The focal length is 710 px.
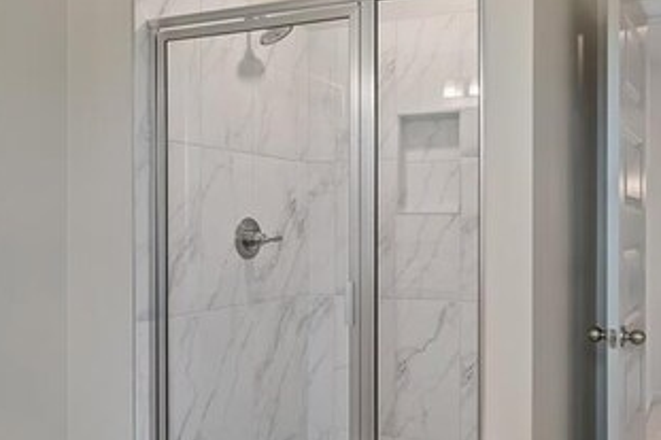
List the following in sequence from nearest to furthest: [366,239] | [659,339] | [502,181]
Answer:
[502,181] → [366,239] → [659,339]

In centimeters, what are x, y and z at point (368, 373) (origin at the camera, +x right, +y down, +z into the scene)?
(13, 47, 217)

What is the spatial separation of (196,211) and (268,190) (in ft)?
1.02

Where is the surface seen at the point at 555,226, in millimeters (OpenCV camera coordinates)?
(641, 18, 1929)

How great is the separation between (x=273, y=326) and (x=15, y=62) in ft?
4.21

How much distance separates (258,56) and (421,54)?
587mm

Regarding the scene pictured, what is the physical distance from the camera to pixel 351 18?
2.17 meters

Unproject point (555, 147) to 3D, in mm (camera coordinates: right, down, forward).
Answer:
(638, -204, 1922)

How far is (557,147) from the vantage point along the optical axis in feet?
6.39

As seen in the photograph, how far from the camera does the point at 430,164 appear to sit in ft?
8.35

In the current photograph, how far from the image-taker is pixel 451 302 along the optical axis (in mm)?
2595

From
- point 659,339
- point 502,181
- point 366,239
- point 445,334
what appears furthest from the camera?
point 659,339

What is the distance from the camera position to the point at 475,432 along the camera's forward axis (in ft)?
8.59

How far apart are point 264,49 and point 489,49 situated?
103cm

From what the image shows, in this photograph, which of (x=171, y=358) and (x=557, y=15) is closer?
(x=557, y=15)

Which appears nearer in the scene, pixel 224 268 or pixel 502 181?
pixel 502 181

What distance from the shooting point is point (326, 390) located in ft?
9.32

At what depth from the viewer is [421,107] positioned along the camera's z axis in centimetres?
253

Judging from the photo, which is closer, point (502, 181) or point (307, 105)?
point (502, 181)

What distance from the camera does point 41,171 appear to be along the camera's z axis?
246cm

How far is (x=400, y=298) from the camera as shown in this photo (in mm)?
2340

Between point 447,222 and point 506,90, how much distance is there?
2.99ft

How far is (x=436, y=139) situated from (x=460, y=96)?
182 mm
